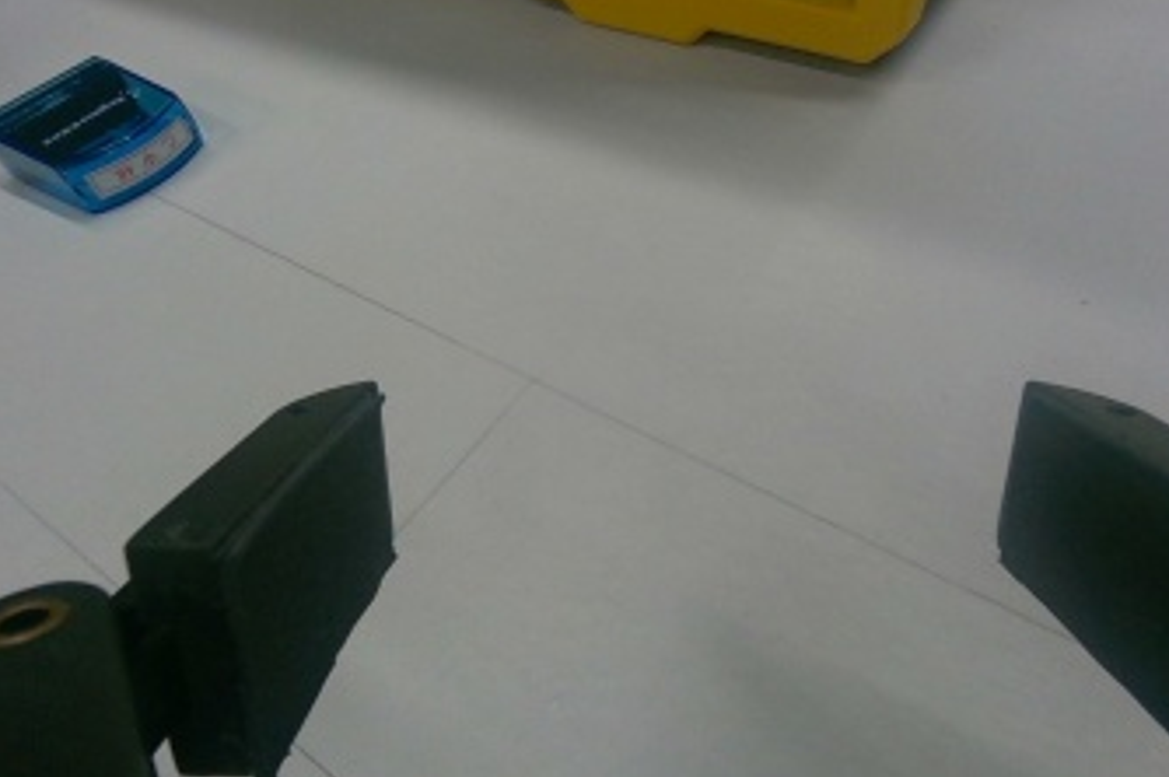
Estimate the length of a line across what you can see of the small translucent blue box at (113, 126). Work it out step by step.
Physical span ≈ 5.7 cm
Endpoints: (20, 177), (171, 95)
Apparent span = √((171 - 20)² + (177 - 95)²) = 172 px
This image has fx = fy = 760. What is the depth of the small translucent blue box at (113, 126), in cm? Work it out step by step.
Distance from the camera = focal length · physical span / apparent span = 760 · 5.7 / 172 = 25.2 cm
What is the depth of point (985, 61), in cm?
26.0
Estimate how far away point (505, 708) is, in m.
0.14
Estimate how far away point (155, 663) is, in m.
0.06
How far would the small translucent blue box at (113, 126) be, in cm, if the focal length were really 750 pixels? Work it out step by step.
Distance from the camera = focal length · physical span / apparent span = 750 · 5.7 / 172 = 24.9 cm
